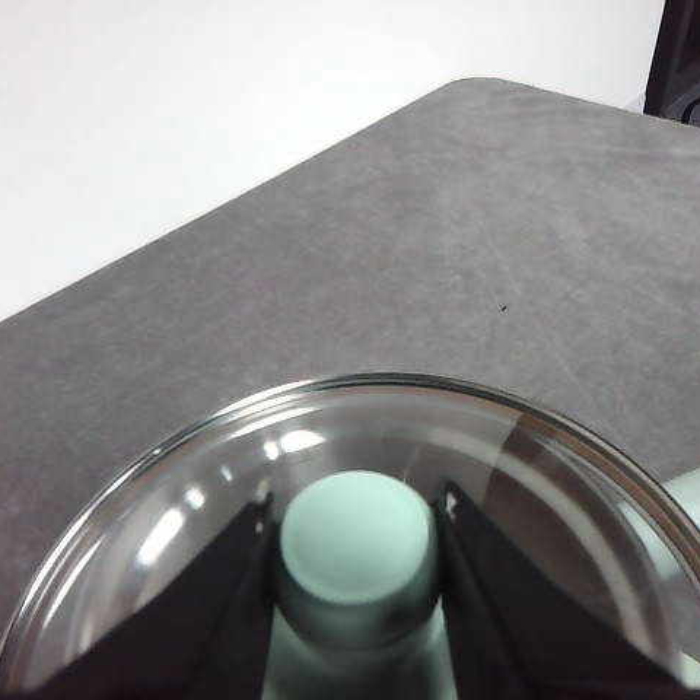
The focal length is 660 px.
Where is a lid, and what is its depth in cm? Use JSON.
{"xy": [584, 511], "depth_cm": 17.3}
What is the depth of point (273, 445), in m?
0.188
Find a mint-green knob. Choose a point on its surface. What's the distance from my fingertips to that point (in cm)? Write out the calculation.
Where the fingertips would meet: pixel (361, 509), depth ≈ 12.3 cm
Mint-green knob: pixel (356, 572), depth ≈ 10.1 cm
Ahead = object depth − fingertip depth = 10.1 − 12.3 = -2.2 cm
Right of the fingertips ≈ -0.1 cm
Down from the fingertips ≈ 0.4 cm
Straight-line distance = √(ahead² + right² + down²) = √((-2.2)² + (-0.1)² + 0.4²) = 2.2 cm
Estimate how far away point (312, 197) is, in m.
0.620
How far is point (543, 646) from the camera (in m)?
0.073
